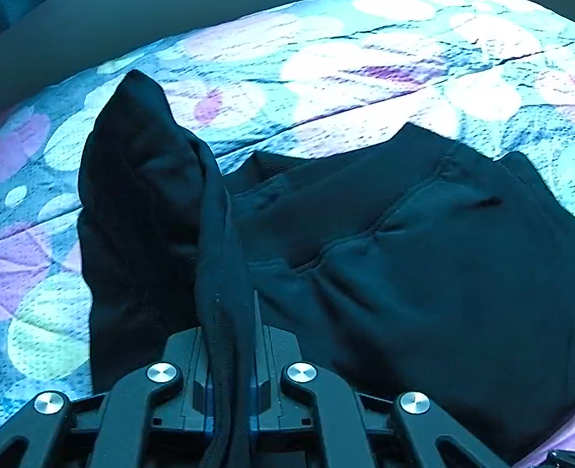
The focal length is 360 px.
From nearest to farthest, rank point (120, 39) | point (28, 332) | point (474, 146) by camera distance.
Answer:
point (28, 332), point (474, 146), point (120, 39)

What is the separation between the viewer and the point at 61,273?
0.979ft

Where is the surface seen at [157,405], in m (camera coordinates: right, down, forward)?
(-0.026, 0.037, 0.068)

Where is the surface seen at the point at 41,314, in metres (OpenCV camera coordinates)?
(-0.220, 0.077, 0.275)

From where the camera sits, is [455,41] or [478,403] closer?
[478,403]

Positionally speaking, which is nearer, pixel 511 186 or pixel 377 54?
pixel 511 186

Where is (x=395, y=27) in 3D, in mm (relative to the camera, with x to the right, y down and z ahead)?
(166, -290, 454)

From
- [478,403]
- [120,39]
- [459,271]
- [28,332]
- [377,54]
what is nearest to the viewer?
[478,403]

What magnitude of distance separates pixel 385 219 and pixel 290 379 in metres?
0.202

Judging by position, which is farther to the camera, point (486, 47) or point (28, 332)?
point (486, 47)

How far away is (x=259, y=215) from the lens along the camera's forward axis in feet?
0.940

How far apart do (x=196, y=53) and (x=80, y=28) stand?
33.9 cm

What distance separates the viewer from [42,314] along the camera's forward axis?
27.4 centimetres

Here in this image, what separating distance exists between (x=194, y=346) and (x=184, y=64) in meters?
0.468

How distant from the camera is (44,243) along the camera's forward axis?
0.319m

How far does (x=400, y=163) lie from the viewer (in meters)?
0.294

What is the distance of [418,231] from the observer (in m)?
0.243

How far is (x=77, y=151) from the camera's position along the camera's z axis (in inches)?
15.37

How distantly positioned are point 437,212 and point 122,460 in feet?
0.819

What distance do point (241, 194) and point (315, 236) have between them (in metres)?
0.081

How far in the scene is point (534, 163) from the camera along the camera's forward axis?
1.025 ft

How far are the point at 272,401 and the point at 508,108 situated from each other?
0.423 meters

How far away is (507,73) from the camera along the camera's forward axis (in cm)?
38.7
